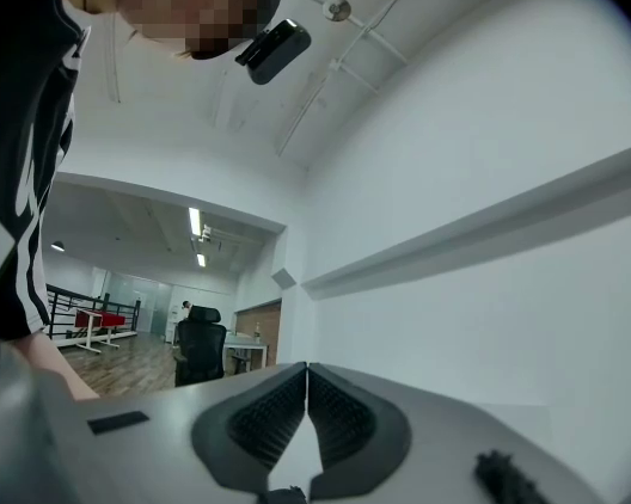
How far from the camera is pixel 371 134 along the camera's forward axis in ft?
4.593

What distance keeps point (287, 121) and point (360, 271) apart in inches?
80.32

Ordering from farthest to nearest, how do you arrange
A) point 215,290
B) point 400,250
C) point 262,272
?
point 215,290, point 262,272, point 400,250

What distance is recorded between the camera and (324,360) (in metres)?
1.392

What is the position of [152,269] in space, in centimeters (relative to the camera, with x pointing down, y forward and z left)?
(43.0, 442.8, 510.5)

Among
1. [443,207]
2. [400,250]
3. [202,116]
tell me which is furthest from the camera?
[202,116]

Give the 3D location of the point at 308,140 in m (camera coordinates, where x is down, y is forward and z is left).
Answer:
(-1.440, 2.152, 0.074)

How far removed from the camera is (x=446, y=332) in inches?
27.09

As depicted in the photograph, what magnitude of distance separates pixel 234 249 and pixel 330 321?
3.847m

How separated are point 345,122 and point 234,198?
1.536m

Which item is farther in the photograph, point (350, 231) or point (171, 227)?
point (171, 227)

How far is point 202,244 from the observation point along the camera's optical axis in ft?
14.117

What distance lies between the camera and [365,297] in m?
1.220

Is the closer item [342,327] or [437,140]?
[437,140]

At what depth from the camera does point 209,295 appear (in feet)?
16.641

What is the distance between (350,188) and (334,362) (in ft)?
4.757

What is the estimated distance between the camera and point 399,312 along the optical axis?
950 mm

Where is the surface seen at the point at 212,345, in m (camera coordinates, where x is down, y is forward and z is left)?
(0.874, 1.414, 0.979)

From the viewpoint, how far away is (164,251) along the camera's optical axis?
4.789m

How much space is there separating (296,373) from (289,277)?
71.84 inches

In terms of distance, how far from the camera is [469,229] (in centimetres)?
70.4

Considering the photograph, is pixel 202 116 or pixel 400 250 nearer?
pixel 400 250

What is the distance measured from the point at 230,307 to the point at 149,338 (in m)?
2.773
